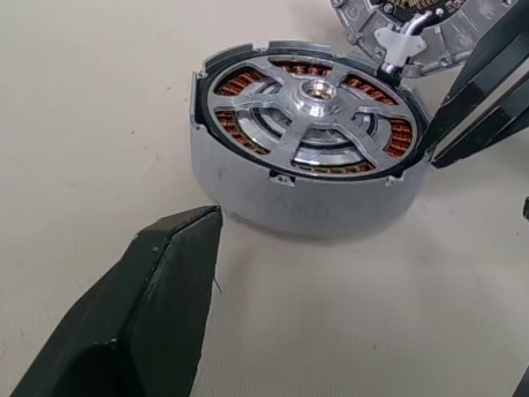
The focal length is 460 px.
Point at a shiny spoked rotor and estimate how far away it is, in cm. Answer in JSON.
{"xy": [311, 115], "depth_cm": 16.4}
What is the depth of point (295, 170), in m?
0.143
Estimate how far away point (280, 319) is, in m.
0.140
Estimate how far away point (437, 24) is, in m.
0.177
